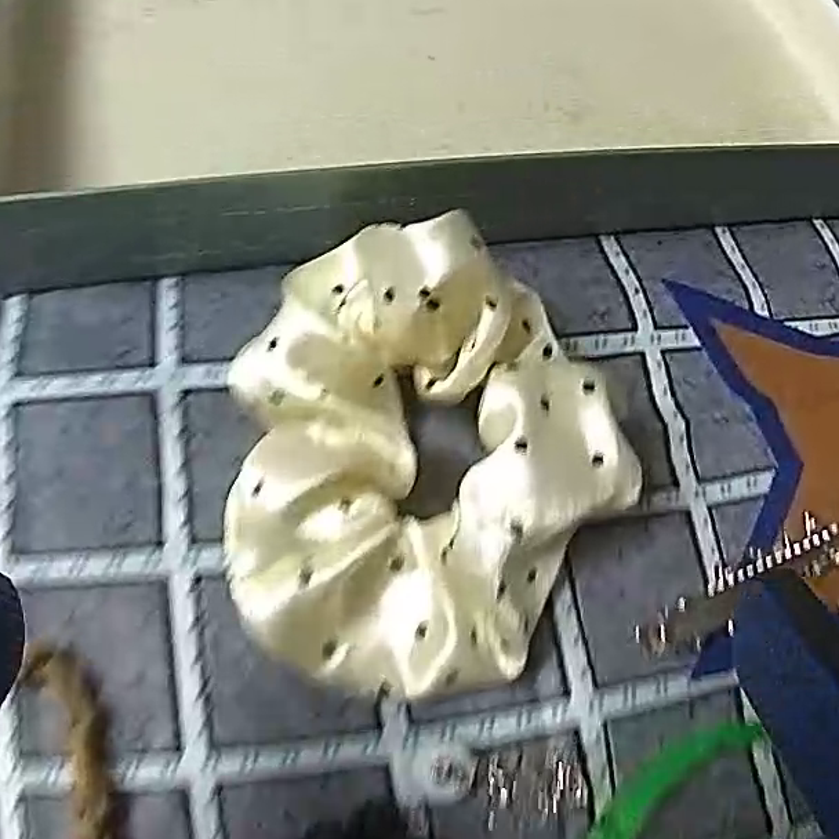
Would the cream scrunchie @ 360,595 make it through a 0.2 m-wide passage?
Yes.
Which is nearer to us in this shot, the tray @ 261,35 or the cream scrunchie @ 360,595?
The cream scrunchie.
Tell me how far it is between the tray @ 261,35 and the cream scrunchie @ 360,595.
0.178 m.
